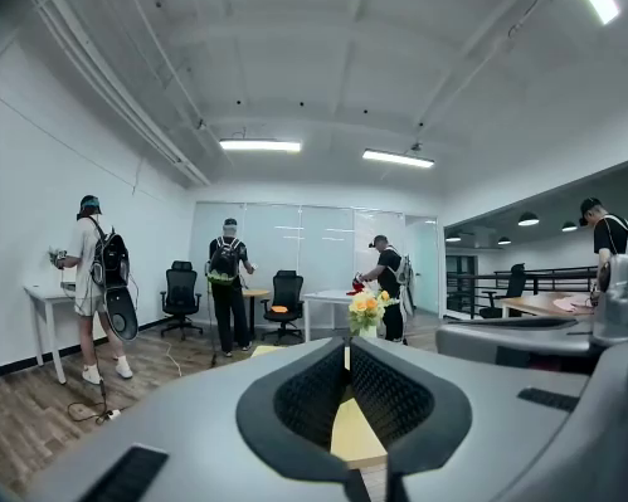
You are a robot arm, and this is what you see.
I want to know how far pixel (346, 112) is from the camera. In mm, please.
2962

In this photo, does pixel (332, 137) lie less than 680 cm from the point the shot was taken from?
yes

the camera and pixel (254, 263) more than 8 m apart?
no

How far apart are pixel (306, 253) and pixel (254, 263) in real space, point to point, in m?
1.029

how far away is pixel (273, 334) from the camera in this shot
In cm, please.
312.6

